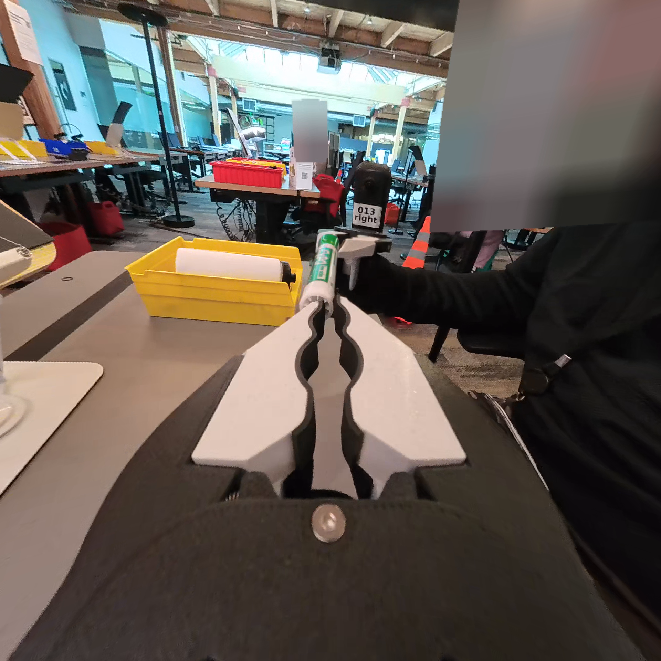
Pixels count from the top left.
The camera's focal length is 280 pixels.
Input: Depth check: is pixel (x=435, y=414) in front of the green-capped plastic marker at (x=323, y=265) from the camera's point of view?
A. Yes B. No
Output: A
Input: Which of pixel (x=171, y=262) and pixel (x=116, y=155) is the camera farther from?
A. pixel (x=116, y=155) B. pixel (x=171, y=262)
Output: A
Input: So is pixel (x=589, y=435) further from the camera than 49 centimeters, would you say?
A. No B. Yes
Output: A
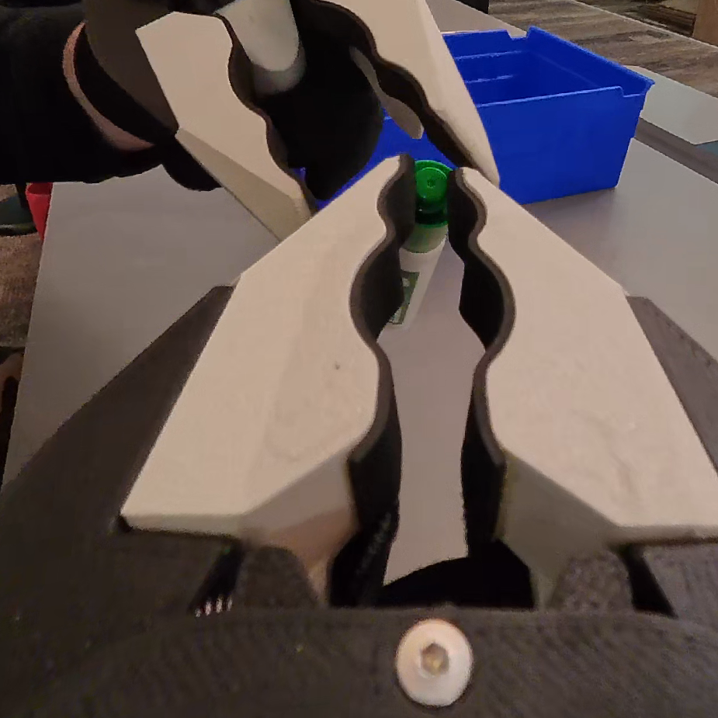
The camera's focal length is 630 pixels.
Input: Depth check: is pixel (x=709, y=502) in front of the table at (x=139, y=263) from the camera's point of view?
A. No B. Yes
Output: B
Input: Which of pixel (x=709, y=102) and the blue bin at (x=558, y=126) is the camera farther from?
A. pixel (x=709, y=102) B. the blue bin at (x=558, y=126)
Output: A
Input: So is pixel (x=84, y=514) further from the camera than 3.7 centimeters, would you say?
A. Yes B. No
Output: A
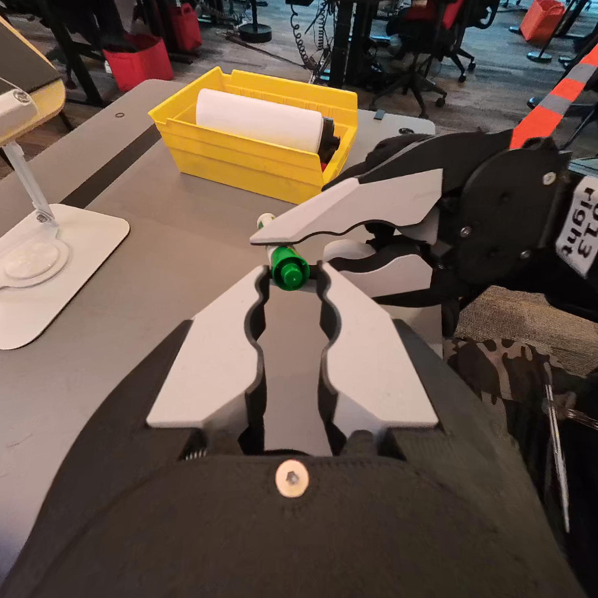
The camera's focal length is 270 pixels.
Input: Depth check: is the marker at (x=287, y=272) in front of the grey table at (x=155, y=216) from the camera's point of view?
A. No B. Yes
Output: B
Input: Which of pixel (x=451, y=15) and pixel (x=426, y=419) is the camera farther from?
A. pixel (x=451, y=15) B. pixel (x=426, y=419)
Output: A
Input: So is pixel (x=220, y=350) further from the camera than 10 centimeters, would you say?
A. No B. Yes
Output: A
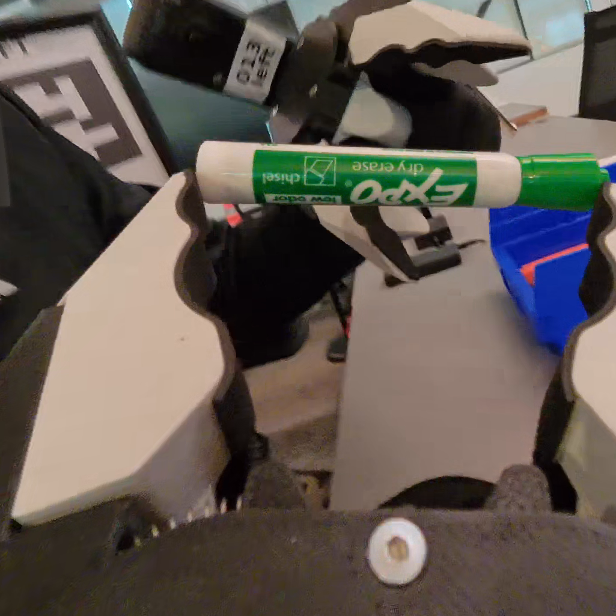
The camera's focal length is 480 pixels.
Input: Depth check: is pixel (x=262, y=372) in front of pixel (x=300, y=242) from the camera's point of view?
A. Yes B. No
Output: B
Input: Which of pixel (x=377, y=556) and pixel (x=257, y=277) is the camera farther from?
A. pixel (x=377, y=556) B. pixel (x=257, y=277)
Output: B
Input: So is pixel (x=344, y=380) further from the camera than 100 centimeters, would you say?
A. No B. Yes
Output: A
